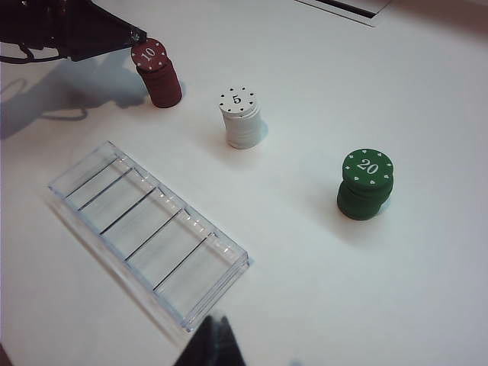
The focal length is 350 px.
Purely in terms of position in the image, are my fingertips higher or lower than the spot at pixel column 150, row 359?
In the image, the fingertips appear higher than the spot at pixel column 150, row 359.
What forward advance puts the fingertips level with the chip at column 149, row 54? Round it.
Something like 34 centimeters.
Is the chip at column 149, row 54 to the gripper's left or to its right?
Left for the chip at column 149, row 54.
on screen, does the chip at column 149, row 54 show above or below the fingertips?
In the photo, the chip at column 149, row 54 is above the fingertips.
